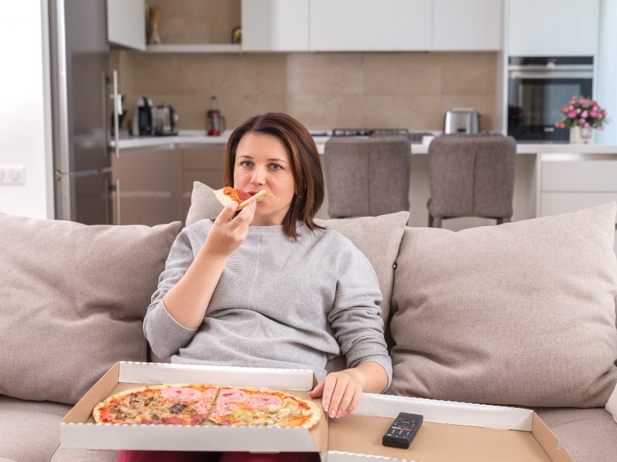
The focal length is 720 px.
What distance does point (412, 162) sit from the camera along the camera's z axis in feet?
15.2

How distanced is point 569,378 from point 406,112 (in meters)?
4.42

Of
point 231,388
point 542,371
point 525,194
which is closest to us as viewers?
point 231,388

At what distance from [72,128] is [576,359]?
2791 mm

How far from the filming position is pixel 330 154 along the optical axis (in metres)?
3.86

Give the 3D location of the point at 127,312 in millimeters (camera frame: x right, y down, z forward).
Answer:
(-418, 188, 1663)

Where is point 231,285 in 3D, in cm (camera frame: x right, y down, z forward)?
(-16, 11, 149)

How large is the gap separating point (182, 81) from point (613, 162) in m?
3.34

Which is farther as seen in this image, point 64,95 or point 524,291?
point 64,95

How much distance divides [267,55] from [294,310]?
4.56 m

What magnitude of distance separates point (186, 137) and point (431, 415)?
4249mm

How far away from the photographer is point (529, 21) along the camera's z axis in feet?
16.1

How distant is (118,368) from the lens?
4.17 ft

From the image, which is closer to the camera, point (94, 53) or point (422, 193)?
point (94, 53)

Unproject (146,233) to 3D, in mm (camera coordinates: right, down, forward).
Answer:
(-385, 6, 1709)

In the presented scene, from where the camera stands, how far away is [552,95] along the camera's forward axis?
16.4ft

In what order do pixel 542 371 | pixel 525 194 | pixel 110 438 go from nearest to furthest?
1. pixel 110 438
2. pixel 542 371
3. pixel 525 194

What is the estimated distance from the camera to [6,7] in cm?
331

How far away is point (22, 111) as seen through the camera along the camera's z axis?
11.1 ft

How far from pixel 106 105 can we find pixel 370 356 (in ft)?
9.89

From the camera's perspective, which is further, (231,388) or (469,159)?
(469,159)

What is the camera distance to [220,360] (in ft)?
4.59

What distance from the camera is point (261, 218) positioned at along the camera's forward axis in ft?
5.17
